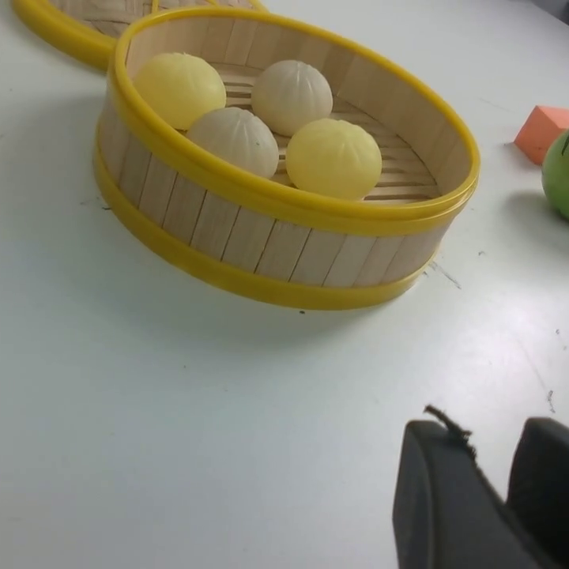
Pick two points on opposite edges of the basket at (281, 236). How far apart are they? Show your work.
Physical size ≈ 19.9 cm
Opposite edges: (103, 107), (456, 215)
Size in pixels = sqrt((456 - 103)^2 + (215 - 107)^2) = 369 px
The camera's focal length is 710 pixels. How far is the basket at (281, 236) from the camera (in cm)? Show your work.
Distance from the camera = focal length * physical size / size in pixels = 710 * 19.9 / 369 = 38.3 cm
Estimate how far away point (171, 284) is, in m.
0.365
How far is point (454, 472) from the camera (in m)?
0.098
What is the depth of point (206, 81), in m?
0.410
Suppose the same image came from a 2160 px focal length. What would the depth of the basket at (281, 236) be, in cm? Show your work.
Distance from the camera = focal length * physical size / size in pixels = 2160 * 19.9 / 369 = 116.5 cm
